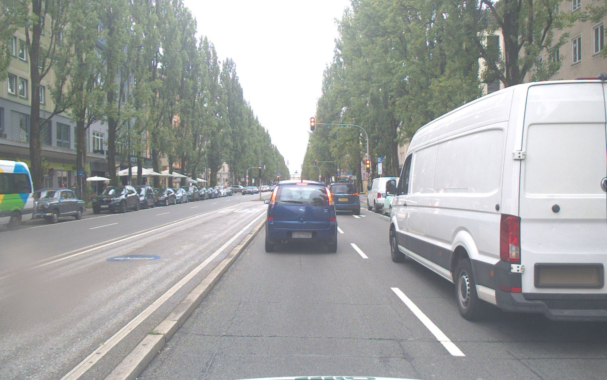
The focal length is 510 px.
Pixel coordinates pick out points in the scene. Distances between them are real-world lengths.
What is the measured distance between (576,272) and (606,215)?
1.94 ft

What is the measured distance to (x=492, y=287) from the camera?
5299 millimetres

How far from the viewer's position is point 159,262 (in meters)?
9.30

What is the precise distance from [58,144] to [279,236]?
138 feet

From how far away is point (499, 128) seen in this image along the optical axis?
17.6 ft

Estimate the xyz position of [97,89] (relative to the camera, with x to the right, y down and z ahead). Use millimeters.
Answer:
(-16359, -7218, 39605)

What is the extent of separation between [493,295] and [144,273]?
5338 mm

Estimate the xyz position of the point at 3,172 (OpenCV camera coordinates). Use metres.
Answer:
(-11.32, -0.49, 18.91)

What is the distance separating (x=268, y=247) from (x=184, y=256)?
2.30 metres

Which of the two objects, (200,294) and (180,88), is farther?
(180,88)

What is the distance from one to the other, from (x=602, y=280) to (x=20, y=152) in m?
42.6

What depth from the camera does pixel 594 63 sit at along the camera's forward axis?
28.4m

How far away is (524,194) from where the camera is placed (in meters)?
4.87

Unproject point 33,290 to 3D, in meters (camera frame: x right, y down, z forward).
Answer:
(-3.65, 1.30, 6.77)

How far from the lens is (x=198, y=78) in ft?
242

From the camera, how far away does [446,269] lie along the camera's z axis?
690 cm

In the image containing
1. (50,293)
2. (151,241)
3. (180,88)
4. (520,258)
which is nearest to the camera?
(520,258)

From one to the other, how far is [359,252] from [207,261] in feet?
12.0

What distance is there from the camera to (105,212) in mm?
30862

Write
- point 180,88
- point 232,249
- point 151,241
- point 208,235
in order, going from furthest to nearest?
point 180,88
point 208,235
point 151,241
point 232,249

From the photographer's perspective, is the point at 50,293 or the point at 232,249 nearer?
the point at 50,293

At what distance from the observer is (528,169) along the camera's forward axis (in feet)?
16.0

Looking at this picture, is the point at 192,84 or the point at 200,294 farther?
the point at 192,84
